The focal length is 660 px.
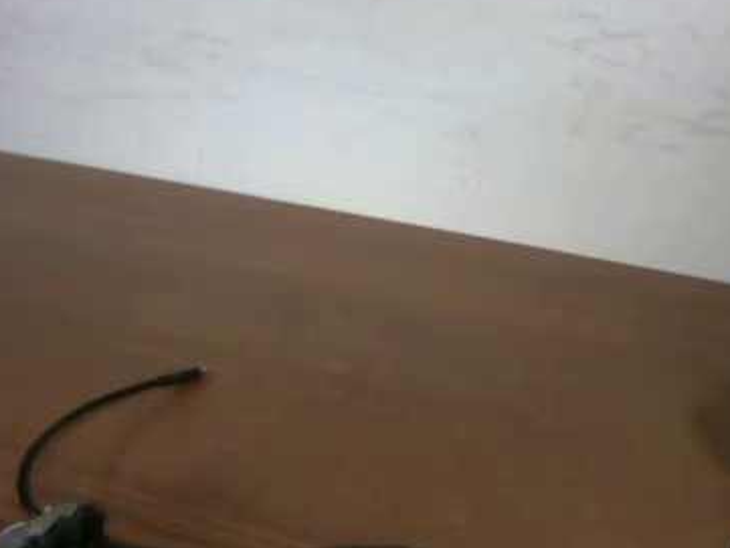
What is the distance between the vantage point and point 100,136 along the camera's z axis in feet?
2.289

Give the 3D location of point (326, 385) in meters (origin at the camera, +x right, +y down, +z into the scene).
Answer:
(-0.023, 0.069, 0.407)

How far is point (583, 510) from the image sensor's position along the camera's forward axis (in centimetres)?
32.2

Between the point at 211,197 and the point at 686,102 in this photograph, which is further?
the point at 211,197

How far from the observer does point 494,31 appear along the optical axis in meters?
0.548

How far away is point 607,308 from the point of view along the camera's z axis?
51.9cm

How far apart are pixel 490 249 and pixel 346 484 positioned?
323mm

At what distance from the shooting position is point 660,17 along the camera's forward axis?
1.668 feet

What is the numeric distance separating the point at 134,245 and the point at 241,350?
183mm

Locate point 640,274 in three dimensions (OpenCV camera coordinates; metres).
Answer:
(0.252, 0.000, 0.579)

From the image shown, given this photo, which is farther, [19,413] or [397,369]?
[397,369]

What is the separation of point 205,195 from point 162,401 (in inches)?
12.92

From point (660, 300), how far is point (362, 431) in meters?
0.310

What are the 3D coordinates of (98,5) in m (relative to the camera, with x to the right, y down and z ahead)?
(-0.244, -0.248, 0.639)

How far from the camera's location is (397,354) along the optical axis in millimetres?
441

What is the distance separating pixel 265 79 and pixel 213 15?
71 mm

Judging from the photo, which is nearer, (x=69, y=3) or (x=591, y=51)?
(x=591, y=51)

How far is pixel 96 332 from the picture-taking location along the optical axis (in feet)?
1.456

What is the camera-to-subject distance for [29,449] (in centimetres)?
34.5

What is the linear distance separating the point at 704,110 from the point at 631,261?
0.147 meters

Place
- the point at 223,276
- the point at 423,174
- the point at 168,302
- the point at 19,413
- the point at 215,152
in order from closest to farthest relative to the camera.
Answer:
the point at 19,413
the point at 168,302
the point at 223,276
the point at 423,174
the point at 215,152

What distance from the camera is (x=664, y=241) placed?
22.77 inches

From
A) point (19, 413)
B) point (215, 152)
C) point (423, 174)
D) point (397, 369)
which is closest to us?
point (19, 413)
